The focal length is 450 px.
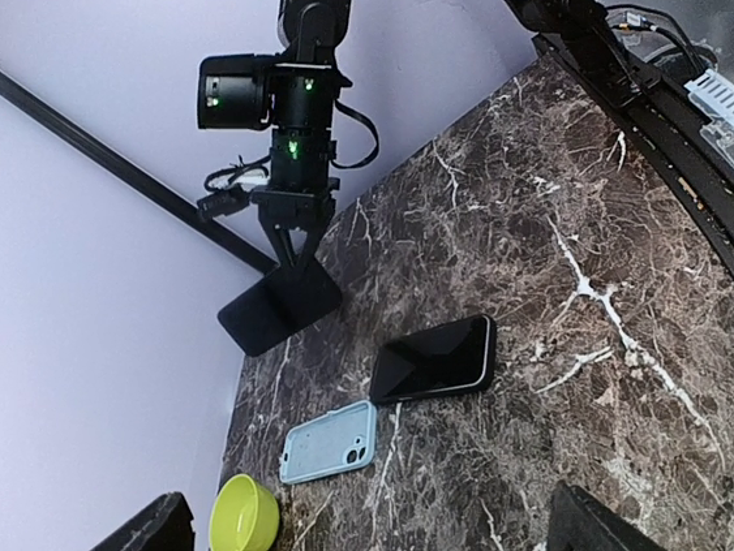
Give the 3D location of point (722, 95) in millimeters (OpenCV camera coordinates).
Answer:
(343, -175, 312)

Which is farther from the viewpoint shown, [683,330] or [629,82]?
[629,82]

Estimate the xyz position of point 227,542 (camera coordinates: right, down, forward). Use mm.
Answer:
(-171, 328, 465)

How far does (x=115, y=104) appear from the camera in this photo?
2.423 ft

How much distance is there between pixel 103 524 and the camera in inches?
19.32

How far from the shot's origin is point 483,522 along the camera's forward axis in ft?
0.99

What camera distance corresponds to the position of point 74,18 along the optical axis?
1.976 ft

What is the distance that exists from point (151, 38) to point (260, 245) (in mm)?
514

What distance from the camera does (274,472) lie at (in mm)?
536

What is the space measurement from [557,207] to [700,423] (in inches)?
10.29

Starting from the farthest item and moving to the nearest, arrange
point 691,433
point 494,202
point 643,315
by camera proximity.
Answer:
point 494,202
point 643,315
point 691,433

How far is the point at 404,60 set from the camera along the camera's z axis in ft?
2.26

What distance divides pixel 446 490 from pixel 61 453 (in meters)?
0.53

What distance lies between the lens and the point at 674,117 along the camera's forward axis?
13.80 inches

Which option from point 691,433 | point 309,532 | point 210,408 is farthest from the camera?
point 210,408

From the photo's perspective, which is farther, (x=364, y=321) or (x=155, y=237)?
(x=155, y=237)

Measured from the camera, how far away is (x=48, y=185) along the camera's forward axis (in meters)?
0.69

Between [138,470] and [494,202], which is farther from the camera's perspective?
[138,470]

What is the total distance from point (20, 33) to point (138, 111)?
12.61 inches

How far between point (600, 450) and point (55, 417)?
674 mm

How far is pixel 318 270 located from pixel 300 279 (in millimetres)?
22

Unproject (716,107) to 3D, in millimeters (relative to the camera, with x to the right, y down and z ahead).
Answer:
(332, -161, 314)

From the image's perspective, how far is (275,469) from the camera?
53.7 cm
